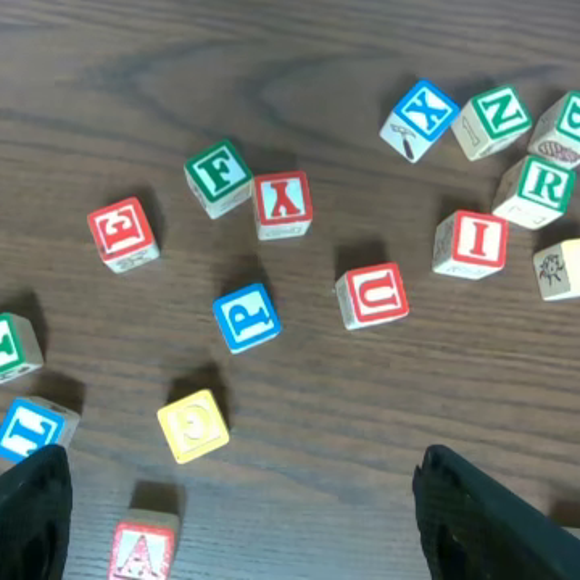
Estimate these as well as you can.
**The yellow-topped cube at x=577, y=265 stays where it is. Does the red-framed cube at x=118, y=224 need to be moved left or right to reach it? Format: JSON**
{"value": "right"}

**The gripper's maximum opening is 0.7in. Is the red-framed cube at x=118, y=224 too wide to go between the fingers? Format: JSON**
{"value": true}

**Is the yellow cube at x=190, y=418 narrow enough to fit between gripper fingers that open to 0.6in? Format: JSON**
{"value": false}

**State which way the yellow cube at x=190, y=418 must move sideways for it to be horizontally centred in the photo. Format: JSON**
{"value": "right"}

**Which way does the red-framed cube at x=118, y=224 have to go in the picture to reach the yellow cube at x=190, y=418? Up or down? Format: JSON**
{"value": "down"}

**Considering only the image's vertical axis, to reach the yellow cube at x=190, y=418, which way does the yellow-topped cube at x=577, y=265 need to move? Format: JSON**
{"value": "down"}

